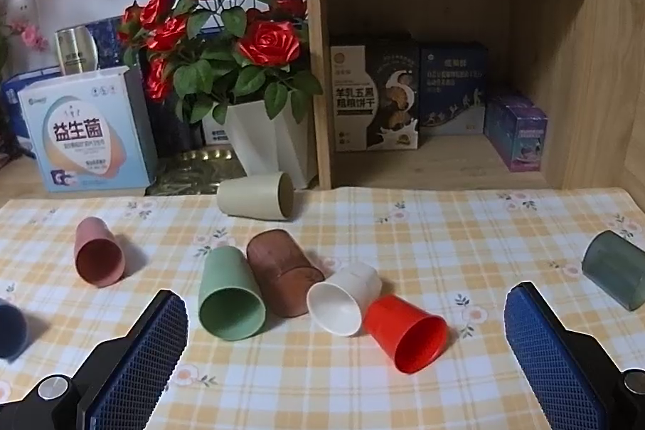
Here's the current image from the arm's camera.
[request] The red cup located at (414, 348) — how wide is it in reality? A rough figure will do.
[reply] around 0.05 m
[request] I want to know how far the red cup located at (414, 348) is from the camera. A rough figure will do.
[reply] around 0.41 m
